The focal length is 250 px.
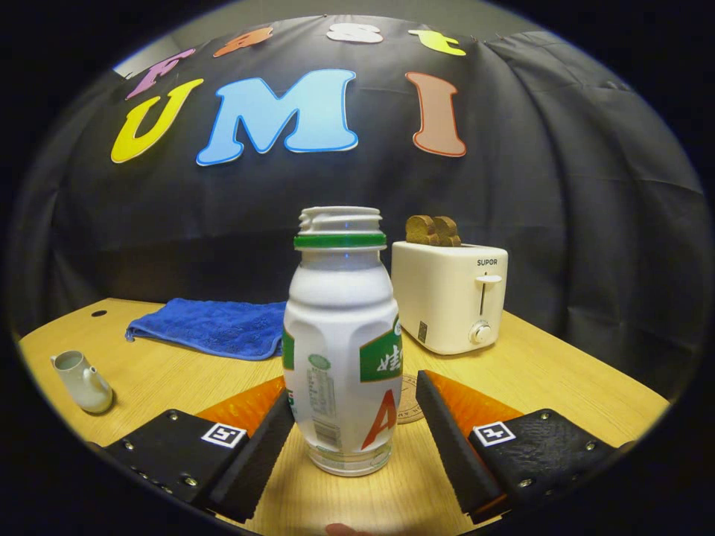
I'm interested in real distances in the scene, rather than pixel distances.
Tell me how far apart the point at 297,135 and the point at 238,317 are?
0.40 metres

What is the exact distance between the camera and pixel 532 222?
469 millimetres

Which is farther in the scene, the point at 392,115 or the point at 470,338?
the point at 392,115

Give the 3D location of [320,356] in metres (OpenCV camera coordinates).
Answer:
(-0.014, 0.037, 0.082)

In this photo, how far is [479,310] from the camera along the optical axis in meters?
0.27

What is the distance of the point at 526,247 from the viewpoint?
1.562 ft

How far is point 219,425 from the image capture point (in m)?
0.06

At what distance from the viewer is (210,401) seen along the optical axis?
18.1 centimetres

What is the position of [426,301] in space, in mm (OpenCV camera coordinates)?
(89, 48, 294)

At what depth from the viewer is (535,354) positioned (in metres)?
0.25

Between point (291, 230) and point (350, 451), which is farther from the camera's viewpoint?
point (291, 230)

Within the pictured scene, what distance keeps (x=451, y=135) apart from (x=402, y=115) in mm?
124

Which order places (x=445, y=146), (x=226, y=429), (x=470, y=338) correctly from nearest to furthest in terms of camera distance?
(x=226, y=429), (x=470, y=338), (x=445, y=146)

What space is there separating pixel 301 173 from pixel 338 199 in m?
0.09

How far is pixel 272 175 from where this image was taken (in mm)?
393

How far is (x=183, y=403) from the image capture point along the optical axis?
0.538 ft

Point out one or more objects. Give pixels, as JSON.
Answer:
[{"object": "water bottle", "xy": [341, 335]}]

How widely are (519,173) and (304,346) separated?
65.1 centimetres
